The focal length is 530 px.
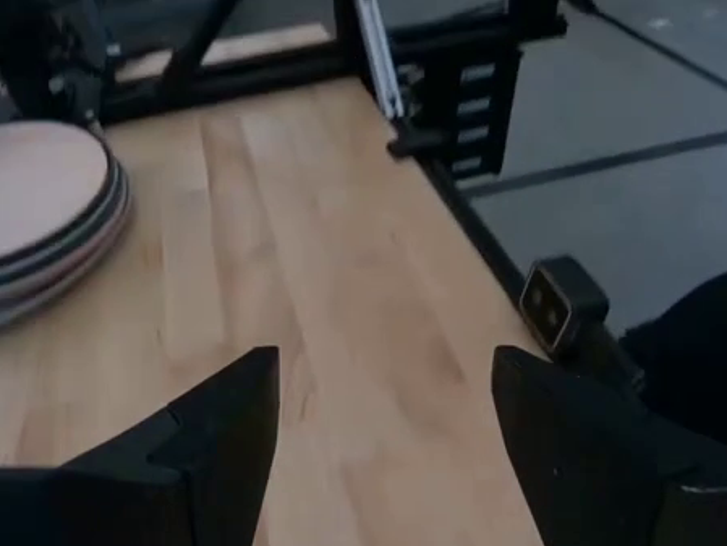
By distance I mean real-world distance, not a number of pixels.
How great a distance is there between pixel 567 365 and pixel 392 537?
15.3 cm

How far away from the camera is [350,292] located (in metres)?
0.394

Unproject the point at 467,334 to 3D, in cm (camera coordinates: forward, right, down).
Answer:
(36.1, 7.1, 4.2)

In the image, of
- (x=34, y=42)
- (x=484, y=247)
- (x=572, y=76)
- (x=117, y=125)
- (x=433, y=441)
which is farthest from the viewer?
(x=572, y=76)

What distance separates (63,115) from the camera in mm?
577

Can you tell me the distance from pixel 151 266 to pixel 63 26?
328 mm

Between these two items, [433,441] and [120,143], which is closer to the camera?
[433,441]

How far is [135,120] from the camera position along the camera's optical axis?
1.981ft

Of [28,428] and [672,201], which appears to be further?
[672,201]

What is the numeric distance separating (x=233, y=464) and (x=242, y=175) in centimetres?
46.8

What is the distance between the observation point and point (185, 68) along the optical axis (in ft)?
1.932

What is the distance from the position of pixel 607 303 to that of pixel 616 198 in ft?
5.451

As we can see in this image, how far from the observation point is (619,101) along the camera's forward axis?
2247 mm

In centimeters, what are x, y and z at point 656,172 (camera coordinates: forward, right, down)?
(187.9, 103.6, -35.5)

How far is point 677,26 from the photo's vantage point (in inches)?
108.87

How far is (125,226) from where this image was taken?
46.6cm

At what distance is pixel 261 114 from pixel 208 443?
22.83 inches

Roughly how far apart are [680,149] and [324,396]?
2099mm

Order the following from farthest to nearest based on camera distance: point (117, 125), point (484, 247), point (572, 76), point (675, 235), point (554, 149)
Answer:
point (572, 76) > point (554, 149) > point (675, 235) > point (117, 125) > point (484, 247)

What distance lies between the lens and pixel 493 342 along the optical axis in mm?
354

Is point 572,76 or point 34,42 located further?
point 572,76

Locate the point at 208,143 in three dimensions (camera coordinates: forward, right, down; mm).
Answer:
(559, -167, -138)

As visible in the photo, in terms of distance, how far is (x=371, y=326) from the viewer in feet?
1.213
